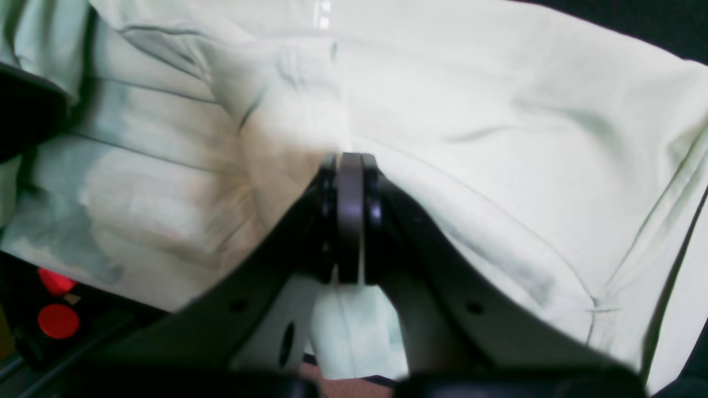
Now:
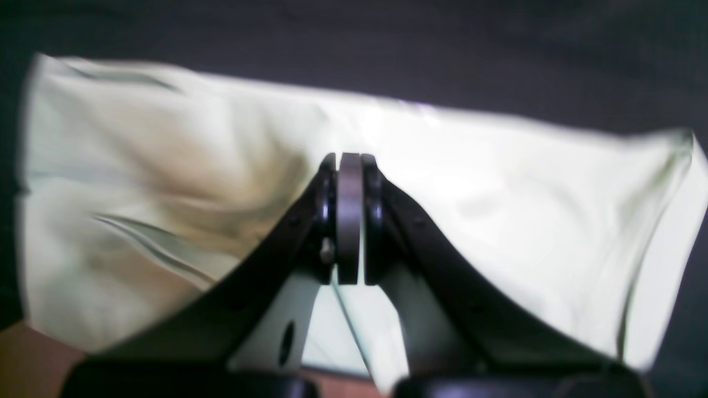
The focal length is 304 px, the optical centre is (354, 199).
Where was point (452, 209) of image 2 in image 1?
[424, 127]
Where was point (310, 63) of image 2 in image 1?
out of view
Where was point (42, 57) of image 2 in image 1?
out of view
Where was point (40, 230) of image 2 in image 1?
out of view
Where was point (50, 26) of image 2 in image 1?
out of view
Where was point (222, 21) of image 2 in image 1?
out of view
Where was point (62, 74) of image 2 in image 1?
out of view
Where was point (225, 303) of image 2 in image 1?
on the gripper
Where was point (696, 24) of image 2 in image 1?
out of view
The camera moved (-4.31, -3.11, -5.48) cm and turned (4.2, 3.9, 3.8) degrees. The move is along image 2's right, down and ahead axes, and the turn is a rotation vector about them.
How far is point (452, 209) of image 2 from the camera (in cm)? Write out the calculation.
Match in image 1: (424, 127)
Lens distortion: small
Corrected for the turn = (424, 127) rotated by (-4.2, -3.9, -3.8) degrees = (398, 147)
Parallax in y = 147 - 209 = -62 px
Pixels from centre = 147 - 199 = -52 px
Depth = (focal length * move down - pixels from centre * move ahead) / parallax = (304 * (-3.11) - (-52) * (-5.48)) / (-62) = (-945.44 - 284.96) / (-62) = -1230.4 / (-62) = 19.8 cm
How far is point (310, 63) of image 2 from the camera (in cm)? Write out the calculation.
Match in image 1: out of view, so can't triangulate
Estimated depth ≈ 20.3 cm
